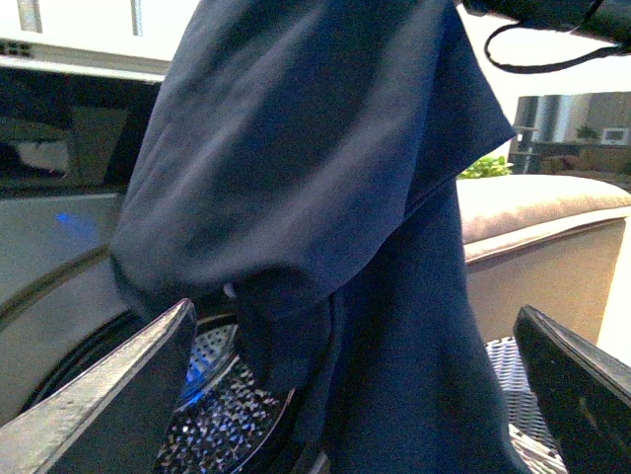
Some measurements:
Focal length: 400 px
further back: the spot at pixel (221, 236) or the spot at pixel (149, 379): The spot at pixel (221, 236)
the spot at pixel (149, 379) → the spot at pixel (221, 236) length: 0.112 m
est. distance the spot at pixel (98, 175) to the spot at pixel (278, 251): 0.209 m
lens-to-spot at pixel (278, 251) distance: 0.167 m
